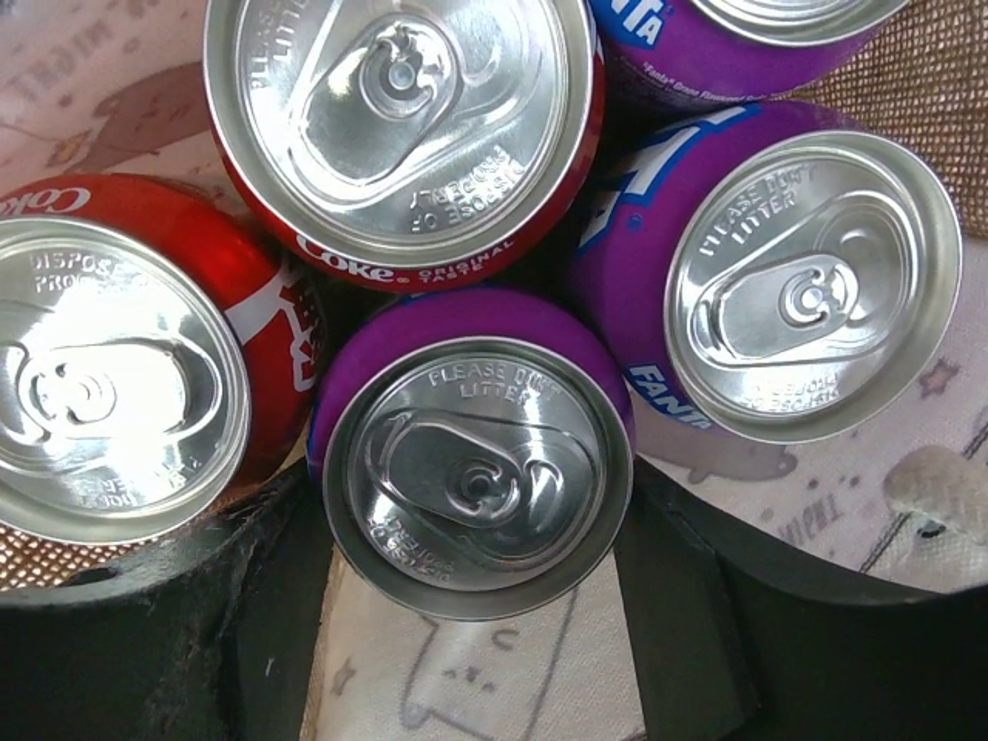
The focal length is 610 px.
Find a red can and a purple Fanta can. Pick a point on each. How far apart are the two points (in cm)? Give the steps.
Red can: at (409, 145), depth ≈ 8.8 cm
Purple Fanta can: at (471, 436), depth ≈ 10.2 cm
Offset in the image plane ≈ 4.5 cm
Depth offset = 10.2 - 8.8 = 1.4 cm
Straight-line distance = sqrt(offset in the image plane^2 + depth offset^2) = sqrt(4.5^2 + 1.4^2) = 4.7 cm
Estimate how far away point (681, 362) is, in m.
0.104
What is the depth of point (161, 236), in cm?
9.0
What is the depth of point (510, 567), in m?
0.110
